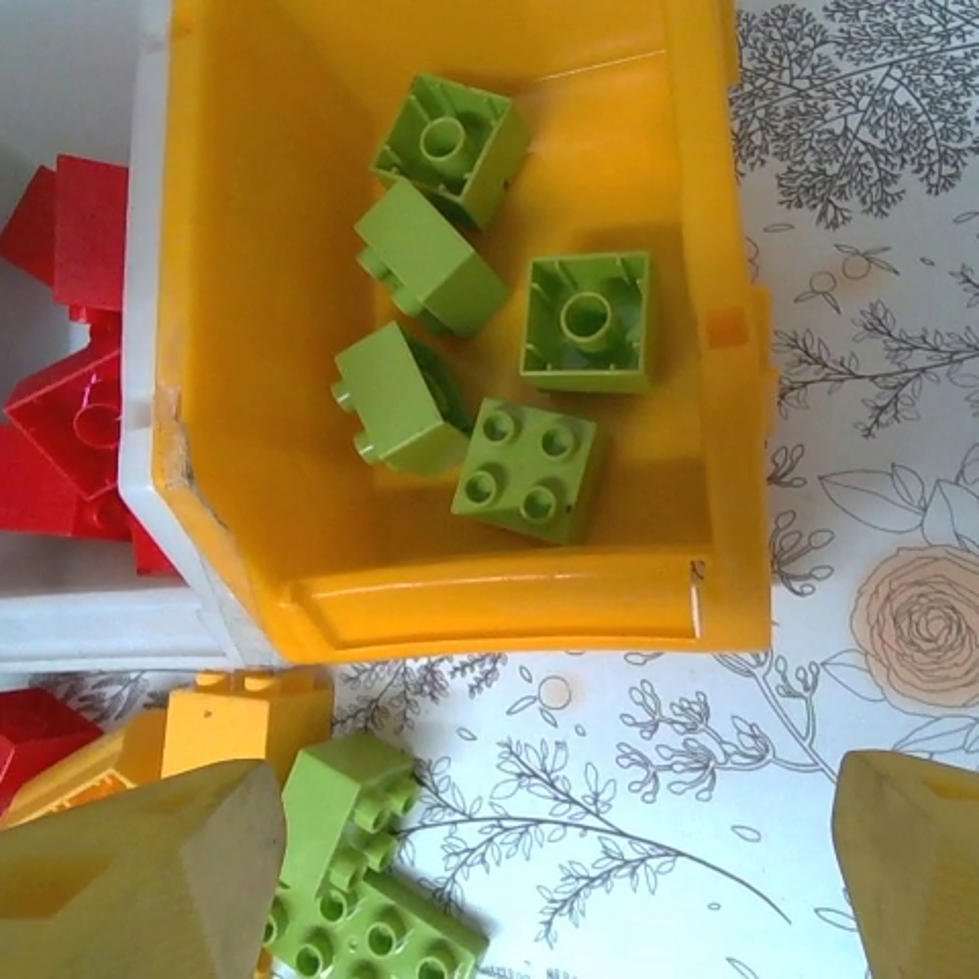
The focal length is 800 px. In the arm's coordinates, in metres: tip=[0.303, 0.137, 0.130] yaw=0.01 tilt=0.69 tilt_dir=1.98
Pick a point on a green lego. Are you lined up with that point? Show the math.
Green lego: pixel (441, 284)
Spot straight below the gripper: (692, 707)
Gap right in the picture ≈ -0.053 m
Gap up in the picture ≈ 0.107 m
Picture right, in the arm's axes = (cos(yaw), sin(yaw)) = (cos(0.01), sin(0.01)) = (1.000, 0.010)
Picture up, in the arm's axes = (-sin(yaw), cos(yaw)) = (-0.010, 1.000)
Move = gap right × picture right + gap up × picture up = -0.053 × (1.000, 0.010) + 0.107 × (-0.010, 1.000) = (-0.054, 0.106) m
Target = tip + move = (0.303, 0.137) + (-0.054, 0.106) = (0.249, 0.243) m
Length of the move = √((-0.054)² + 0.106²) = 0.119 m
Lined up (within 0.02 m)? 0.119 ≥ 0.02, so no
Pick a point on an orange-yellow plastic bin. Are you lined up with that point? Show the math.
Orange-yellow plastic bin: pixel (639, 80)
Spot straight below the gripper: (692, 707)
Gap right in the picture ≈ -0.005 m
Gap up in the picture ≈ 0.174 m
Picture right, in the arm's axes = (cos(yaw), sin(yaw)) = (cos(0.01), sin(0.01)) = (1.000, 0.010)
Picture up, in the arm's axes = (-sin(yaw), cos(yaw)) = (-0.010, 1.000)
Move = gap right × picture right + gap up × picture up = -0.005 × (1.000, 0.010) + 0.174 × (-0.010, 1.000) = (-0.007, 0.174) m
Target = tip + move = (0.303, 0.137) + (-0.007, 0.174) = (0.296, 0.311) m
Length of the move = √((-0.007)² + 0.174²) = 0.174 m
Lined up (within 0.02 m)? 0.174 ≥ 0.02, so no
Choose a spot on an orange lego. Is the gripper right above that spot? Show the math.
Orange lego: pixel (241, 714)
Spot straight below the gripper: (692, 707)
Gap right in the picture ≈ -0.111 m
Gap up in the picture ≈ -0.001 m
Picture right, in the arm's axes = (cos(yaw), sin(yaw)) = (cos(0.01), sin(0.01)) = (1.000, 0.010)
Picture up, in the arm's axes = (-sin(yaw), cos(yaw)) = (-0.010, 1.000)
Move = gap right × picture right + gap up × picture up = -0.111 × (1.000, 0.010) + (-0.001) × (-0.010, 1.000) = (-0.111, -0.002) m
Target = tip + move = (0.303, 0.137) + (-0.111, -0.002) = (0.192, 0.135) m
Length of the move = √((-0.111)² + (-0.002)²) = 0.111 m
Lined up (within 0.02 m)? 0.111 ≥ 0.02, so no
